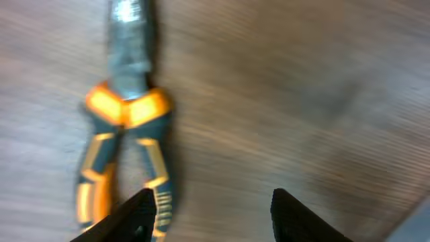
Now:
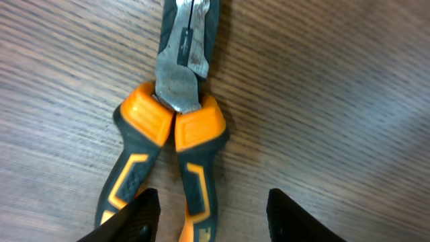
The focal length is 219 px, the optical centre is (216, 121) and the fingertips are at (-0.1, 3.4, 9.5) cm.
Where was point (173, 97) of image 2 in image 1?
[124, 88]
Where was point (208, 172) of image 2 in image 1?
[162, 144]
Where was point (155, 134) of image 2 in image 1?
[114, 116]
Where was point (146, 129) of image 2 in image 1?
[106, 113]
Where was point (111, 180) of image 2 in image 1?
[83, 156]
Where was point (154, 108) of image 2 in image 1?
[110, 97]
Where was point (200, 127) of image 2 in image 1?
[148, 108]
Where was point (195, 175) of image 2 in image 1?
[150, 146]
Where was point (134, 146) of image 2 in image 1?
[98, 128]
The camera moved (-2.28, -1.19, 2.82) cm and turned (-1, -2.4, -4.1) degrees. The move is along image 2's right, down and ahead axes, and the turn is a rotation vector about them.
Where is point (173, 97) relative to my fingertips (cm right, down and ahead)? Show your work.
Same point in image 1: (124, 88)
Lens distortion: small
Corrected for the turn = (124, 88) rotated by (1, 2.4, 4.1) degrees = (137, 79)
Shift in x = 137 − 173 = -36 px
Pixels from centre = 137 − 216 = -79 px
Depth = (focal length × move right − pixels from centre × move ahead) / shift = (219 × (-2.28) − (-79) × 2.82) / (-36) = (-499.32 − (-222.78)) / (-36) = -276.54 / (-36) = 7.7 cm
Right of the camera = (x − centre x) × depth / focal length = (173 − 216) × 7.7 / 219 = -1.5 cm
Down from the camera = (y − centre y) × depth / focal length = (97 − 121) × 7.7 / 219 = -0.8 cm
From the fingertips = (right, down, depth) − fingertips = (-1.5, -0.8, 7.7) − (-0.1, 3.4, 9.5) = (-1.4, -4.2, -1.8) cm
Between the fingers? no
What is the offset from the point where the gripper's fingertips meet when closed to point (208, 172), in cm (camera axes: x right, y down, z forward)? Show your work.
Same point in image 1: (162, 144)
Lens distortion: small
Corrected for the turn = (162, 144) rotated by (1, 2.4, 4.1) degrees = (170, 136)
Shift in x = 170 − 208 = -38 px
Pixels from centre = 170 − 216 = -46 px
Depth = (focal length × move right − pixels from centre × move ahead) / shift = (219 × (-2.28) − (-46) × 2.82) / (-38) = (-499.32 − (-129.72)) / (-38) = -369.6 / (-38) = 9.7 cm
Right of the camera = (x − centre x) × depth / focal length = (208 − 216) × 9.7 / 219 = -0.4 cm
Down from the camera = (y − centre y) × depth / focal length = (172 − 121) × 9.7 / 219 = 2.3 cm
From the fingertips = (right, down, depth) − fingertips = (-0.4, 2.3, 9.7) − (-0.1, 3.4, 9.5) = (-0.3, -1.1, 0.2) cm
Between the fingers? maybe
